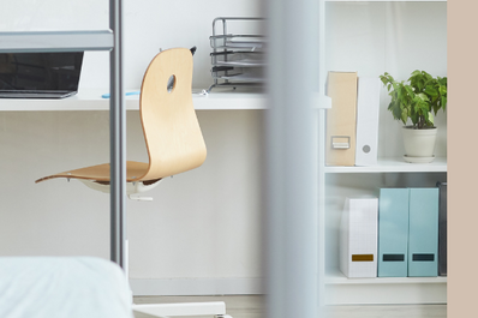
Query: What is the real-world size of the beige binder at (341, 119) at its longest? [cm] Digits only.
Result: 31
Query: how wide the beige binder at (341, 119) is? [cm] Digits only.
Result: 10
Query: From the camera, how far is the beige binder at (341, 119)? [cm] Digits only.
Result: 442
